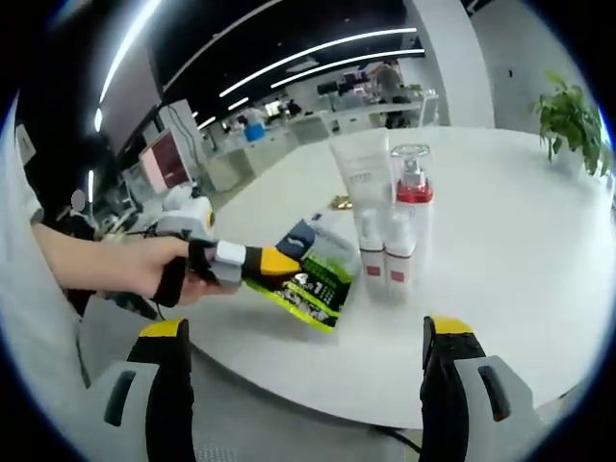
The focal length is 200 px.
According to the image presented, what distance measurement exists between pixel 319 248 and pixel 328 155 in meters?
0.671

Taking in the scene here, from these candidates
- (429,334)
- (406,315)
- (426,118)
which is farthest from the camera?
(426,118)

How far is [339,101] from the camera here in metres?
3.648

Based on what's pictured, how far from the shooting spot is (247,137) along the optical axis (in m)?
2.858

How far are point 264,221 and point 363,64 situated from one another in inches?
195.71

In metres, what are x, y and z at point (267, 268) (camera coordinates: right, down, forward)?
(-0.042, 0.040, 0.220)

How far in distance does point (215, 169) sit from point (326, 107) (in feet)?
9.369

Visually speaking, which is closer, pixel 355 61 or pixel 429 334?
pixel 429 334

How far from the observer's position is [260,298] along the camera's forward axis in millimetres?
302

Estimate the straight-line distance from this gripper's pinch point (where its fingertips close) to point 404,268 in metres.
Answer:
0.103

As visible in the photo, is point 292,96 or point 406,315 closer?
point 406,315

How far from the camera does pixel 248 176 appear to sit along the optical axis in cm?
339.5

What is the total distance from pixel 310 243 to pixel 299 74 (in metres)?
5.011

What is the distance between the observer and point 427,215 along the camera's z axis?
0.174 m

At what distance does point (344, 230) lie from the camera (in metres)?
0.372

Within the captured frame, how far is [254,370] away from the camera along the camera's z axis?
20.4cm

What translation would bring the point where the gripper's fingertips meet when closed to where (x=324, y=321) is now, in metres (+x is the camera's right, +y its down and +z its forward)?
(0.011, 0.047, 0.088)

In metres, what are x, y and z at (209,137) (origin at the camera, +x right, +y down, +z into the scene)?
(-2.150, -2.136, 3.883)

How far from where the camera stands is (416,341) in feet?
0.563

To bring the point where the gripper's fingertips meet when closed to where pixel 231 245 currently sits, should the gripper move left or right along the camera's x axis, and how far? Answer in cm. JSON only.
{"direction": "left", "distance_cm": 9.1}

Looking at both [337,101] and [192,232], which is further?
[337,101]

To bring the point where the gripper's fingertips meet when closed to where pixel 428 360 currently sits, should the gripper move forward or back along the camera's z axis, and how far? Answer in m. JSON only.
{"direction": "back", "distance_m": 0.060}

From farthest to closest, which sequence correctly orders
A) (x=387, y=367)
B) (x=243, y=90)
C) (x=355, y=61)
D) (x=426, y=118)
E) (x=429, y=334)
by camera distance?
(x=243, y=90)
(x=355, y=61)
(x=426, y=118)
(x=387, y=367)
(x=429, y=334)

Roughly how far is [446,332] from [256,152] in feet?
10.049

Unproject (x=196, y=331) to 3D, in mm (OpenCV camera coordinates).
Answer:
(-182, 168, 280)

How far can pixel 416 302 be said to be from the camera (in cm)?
20.8

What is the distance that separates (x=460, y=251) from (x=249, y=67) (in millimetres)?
5155
